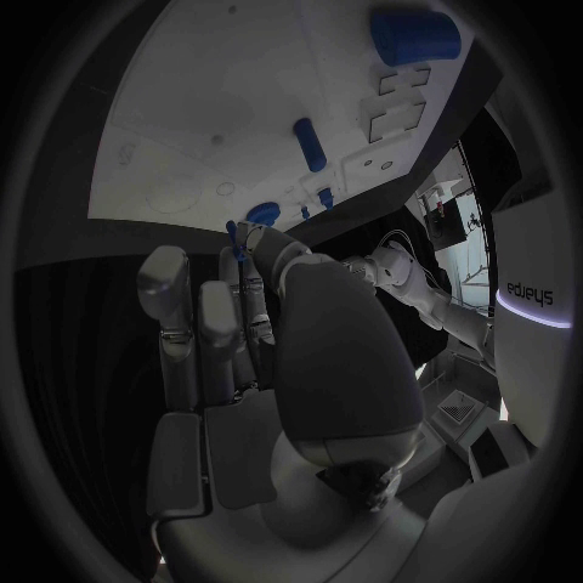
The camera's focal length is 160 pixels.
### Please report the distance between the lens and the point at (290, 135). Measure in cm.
12.9 centimeters

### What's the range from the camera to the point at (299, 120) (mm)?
115 millimeters

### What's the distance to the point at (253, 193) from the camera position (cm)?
20.3 centimeters

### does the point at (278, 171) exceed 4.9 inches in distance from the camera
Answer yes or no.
yes

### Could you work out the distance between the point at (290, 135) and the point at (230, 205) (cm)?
11.8 centimeters

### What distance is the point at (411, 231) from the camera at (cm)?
114.0 centimeters

